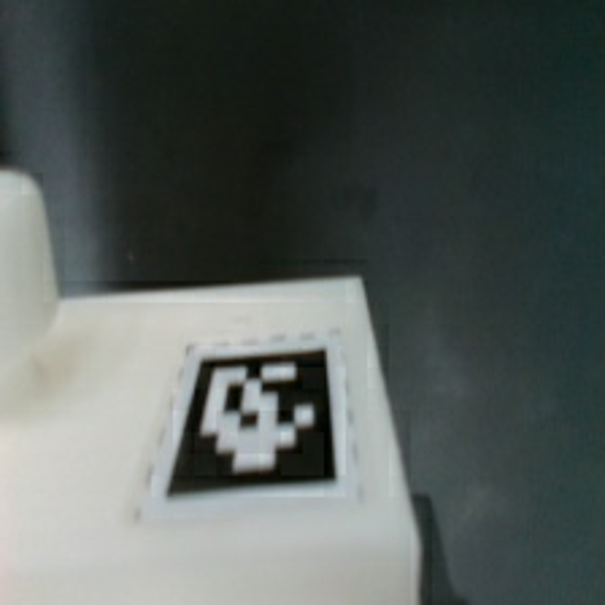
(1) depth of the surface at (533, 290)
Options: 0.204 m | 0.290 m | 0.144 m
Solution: 0.144 m
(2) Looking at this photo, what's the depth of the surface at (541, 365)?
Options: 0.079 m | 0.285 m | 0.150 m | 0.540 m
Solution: 0.150 m
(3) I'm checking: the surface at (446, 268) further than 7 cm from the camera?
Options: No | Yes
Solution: Yes
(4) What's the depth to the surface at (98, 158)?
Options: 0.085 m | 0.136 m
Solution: 0.136 m
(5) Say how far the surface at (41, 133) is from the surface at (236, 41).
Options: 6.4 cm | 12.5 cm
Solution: 6.4 cm
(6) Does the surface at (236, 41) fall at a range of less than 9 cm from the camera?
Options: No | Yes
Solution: No
